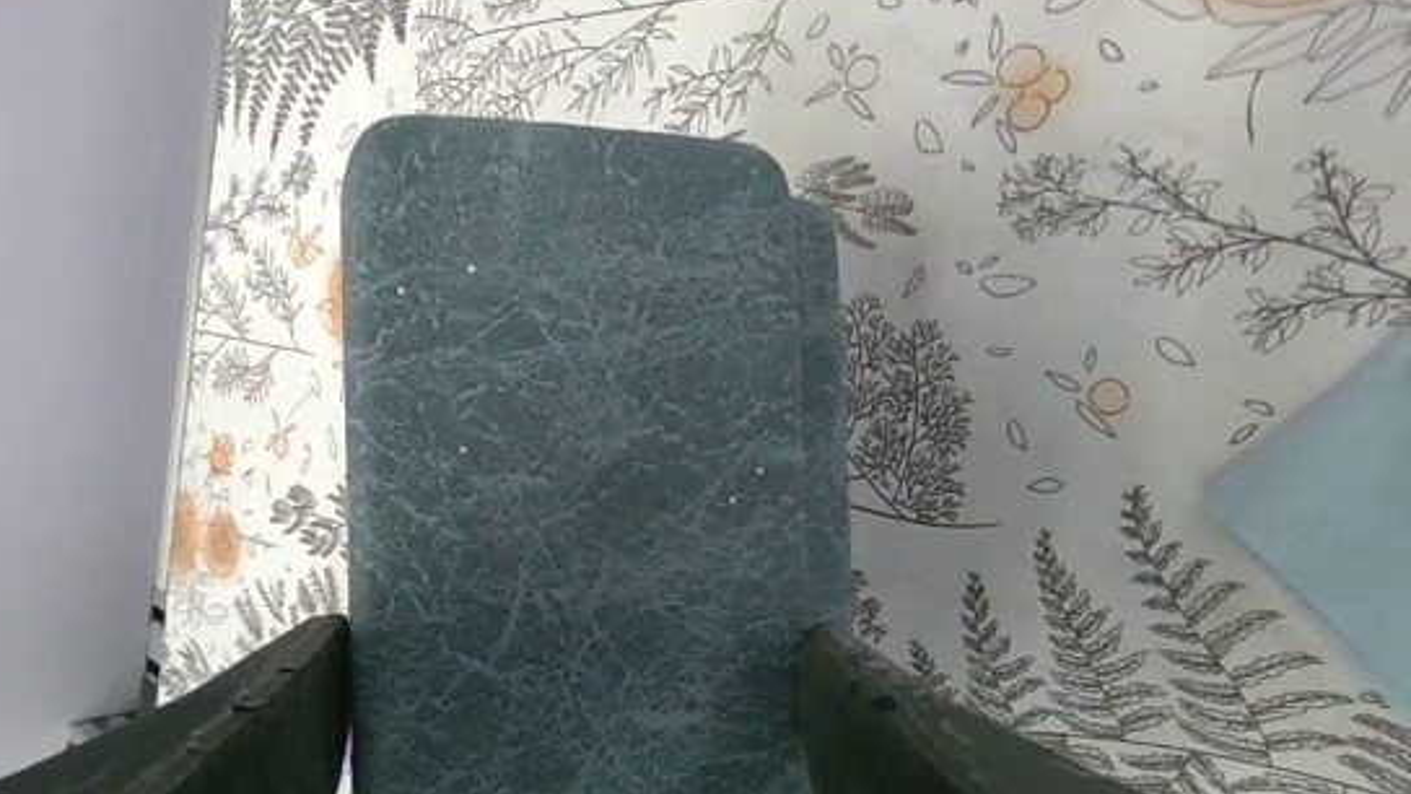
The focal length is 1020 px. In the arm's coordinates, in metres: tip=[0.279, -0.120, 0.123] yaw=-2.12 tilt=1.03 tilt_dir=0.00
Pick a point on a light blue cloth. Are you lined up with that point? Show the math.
Light blue cloth: pixel (1316, 499)
Going straight down, the gripper lands at: (571, 646)
Error right in the image ≈ 0.081 m
Error up in the image ≈ 0.024 m
Image right, in the arm's axes = (cos(yaw), sin(yaw)) = (cos(-2.12), sin(-2.12)) = (-0.522, -0.853)
Image up, in the arm's axes = (-sin(yaw), cos(yaw)) = (0.853, -0.522)
Move = error right · image right + error up · image up = 0.081 · (-0.522, -0.853) + 0.024 · (0.853, -0.522) = (-0.022, -0.082) m
Goal = tip + move = (0.279, -0.120) + (-0.022, -0.082) = (0.257, -0.202) m
Length of the move = √((-0.022)² + (-0.082)²) = 0.085 m
Lined up (within 0.02 m)? 0.085 ≥ 0.02, so no
